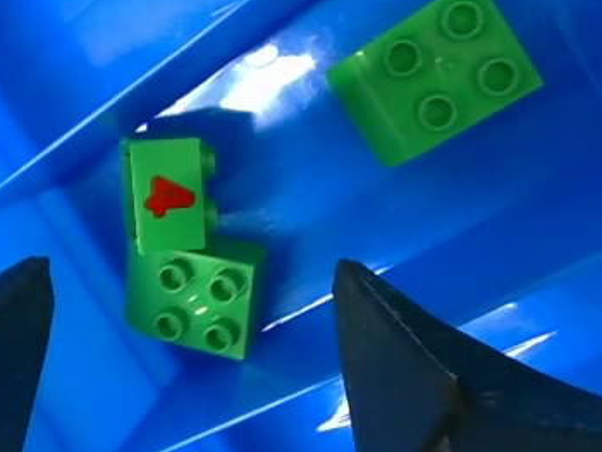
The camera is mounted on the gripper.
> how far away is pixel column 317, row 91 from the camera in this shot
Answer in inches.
Approx. 7.8 in
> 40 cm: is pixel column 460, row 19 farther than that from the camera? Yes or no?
No
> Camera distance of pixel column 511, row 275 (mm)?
Approx. 153 mm
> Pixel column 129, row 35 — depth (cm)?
Approx. 20.6 cm
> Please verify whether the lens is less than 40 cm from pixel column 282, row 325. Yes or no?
Yes
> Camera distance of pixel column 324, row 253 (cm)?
Approx. 21.1 cm
